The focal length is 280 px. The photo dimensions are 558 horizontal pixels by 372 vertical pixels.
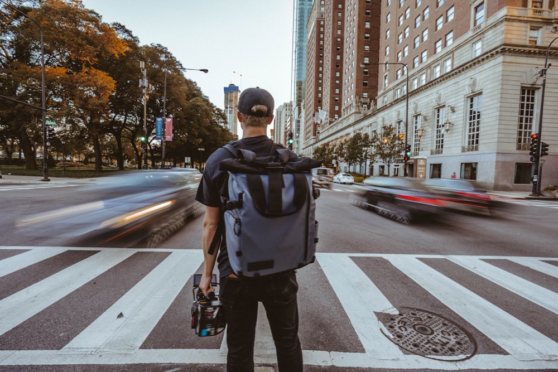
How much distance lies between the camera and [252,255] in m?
1.46

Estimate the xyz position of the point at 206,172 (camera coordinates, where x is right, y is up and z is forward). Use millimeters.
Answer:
(-428, 79, 1636)

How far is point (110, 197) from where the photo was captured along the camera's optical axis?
20.3 ft

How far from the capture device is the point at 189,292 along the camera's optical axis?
12.5ft

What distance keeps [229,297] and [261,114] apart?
1.13 meters

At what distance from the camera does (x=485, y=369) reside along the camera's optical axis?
7.95 ft

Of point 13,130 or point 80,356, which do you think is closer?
point 80,356

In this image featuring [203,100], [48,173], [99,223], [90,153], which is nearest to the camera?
[99,223]

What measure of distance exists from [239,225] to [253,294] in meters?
0.45

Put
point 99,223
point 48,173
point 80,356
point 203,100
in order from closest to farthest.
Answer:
point 80,356 < point 99,223 < point 48,173 < point 203,100

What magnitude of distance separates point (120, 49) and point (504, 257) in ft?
115

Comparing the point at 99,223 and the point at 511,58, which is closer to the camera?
the point at 99,223

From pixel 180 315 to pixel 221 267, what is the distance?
200 cm

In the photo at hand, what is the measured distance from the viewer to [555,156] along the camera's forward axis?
2642 centimetres

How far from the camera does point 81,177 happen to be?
29500mm

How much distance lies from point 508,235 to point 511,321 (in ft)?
20.5

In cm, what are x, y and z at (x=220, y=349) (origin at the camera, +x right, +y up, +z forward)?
(-56, -156, 263)

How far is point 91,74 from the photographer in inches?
1041

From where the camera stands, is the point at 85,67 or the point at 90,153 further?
the point at 90,153

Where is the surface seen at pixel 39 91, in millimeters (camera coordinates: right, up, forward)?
(-22799, 8992, 26359)

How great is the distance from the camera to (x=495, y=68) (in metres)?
26.2

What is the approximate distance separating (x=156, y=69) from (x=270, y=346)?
39.9 metres

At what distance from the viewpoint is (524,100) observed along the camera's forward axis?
86.7 ft
